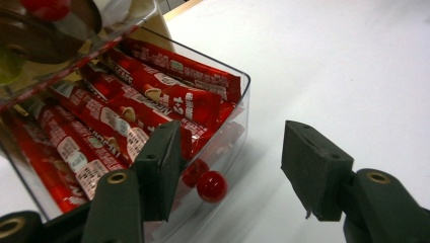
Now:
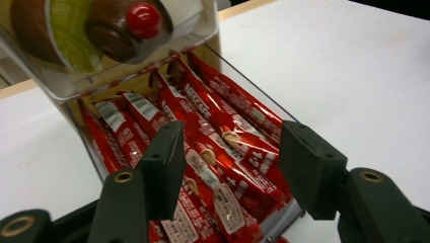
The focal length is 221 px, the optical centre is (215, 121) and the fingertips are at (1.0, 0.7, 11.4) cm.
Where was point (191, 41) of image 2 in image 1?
[127, 25]
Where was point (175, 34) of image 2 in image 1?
[108, 20]
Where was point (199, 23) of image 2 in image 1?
[134, 5]
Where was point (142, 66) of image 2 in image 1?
[71, 62]
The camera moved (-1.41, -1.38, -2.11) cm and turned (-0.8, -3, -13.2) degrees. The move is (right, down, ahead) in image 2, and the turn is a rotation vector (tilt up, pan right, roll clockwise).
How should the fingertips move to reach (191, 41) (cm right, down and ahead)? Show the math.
Same point in image 1: (127, 25)
Lens distortion: small
Without the rotation = (127, 25) rotated by (0.8, 3, 13.2) degrees = (164, 7)
Parallax in y = 7 - 41 = -34 px
Pixels from centre = 7 - 121 = -114 px
Depth = (focal length · move down - pixels from centre · move ahead) / parallax = (221 · (-1.38) - (-114) · (-2.11)) / (-34) = (-304.98 - 240.54) / (-34) = -545.52 / (-34) = 16.0 cm
Right of the camera = (x - centre x) · depth / focal length = (191 - 215) · 16.0 / 221 = -1.7 cm
Down from the camera = (y - centre y) · depth / focal length = (41 - 121) · 16.0 / 221 = -5.8 cm
From the fingertips = (right, down, depth) - fingertips = (-1.7, -5.8, 16.0) - (1.0, 0.7, 11.4) = (-2.7, -6.5, 4.6) cm
Between the fingers? no
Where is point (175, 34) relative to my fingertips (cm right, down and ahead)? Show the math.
Same point in image 1: (108, 20)
Lens distortion: small
Without the rotation = (108, 20) rotated by (0.8, 3, 13.2) degrees = (147, -2)
Parallax in y = -2 - 34 = -36 px
Pixels from centre = -2 - 121 = -123 px
Depth = (focal length · move down - pixels from centre · move ahead) / parallax = (221 · (-1.38) - (-123) · (-2.11)) / (-36) = (-304.98 - 259.53) / (-36) = -564.51 / (-36) = 15.7 cm
Right of the camera = (x - centre x) · depth / focal length = (175 - 215) · 15.7 / 221 = -2.8 cm
Down from the camera = (y - centre y) · depth / focal length = (34 - 121) · 15.7 / 221 = -6.2 cm
From the fingertips = (right, down, depth) - fingertips = (-2.8, -6.2, 15.7) - (1.0, 0.7, 11.4) = (-3.8, -6.9, 4.3) cm
Between the fingers? no
